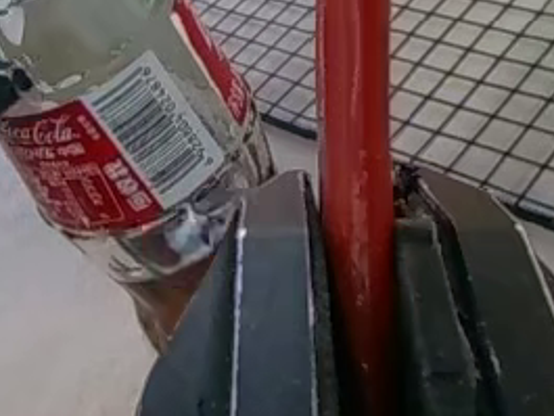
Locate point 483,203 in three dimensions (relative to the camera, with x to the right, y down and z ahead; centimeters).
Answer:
(2.0, -0.1, 8.1)

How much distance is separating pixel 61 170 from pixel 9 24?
0.031 metres

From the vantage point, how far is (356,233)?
73 millimetres

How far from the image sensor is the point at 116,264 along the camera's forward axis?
183 millimetres

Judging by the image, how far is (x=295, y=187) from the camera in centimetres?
8.3

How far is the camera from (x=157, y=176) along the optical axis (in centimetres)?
16.6

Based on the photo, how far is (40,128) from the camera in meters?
0.156

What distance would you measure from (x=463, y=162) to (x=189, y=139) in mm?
108

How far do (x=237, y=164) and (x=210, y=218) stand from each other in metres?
0.013

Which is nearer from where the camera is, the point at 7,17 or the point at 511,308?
the point at 511,308

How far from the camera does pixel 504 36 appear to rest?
0.904 feet

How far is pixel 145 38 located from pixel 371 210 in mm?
96

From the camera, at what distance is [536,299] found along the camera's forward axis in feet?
0.228

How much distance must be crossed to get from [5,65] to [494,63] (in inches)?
6.82

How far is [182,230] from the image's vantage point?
0.177m

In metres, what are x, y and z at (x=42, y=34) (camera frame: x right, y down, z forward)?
(-0.043, -0.032, 0.148)

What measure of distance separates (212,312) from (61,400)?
19.5 cm

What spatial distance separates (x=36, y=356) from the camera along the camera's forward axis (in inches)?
10.34

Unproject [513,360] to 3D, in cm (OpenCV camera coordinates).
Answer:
(1.8, 1.1, 6.4)
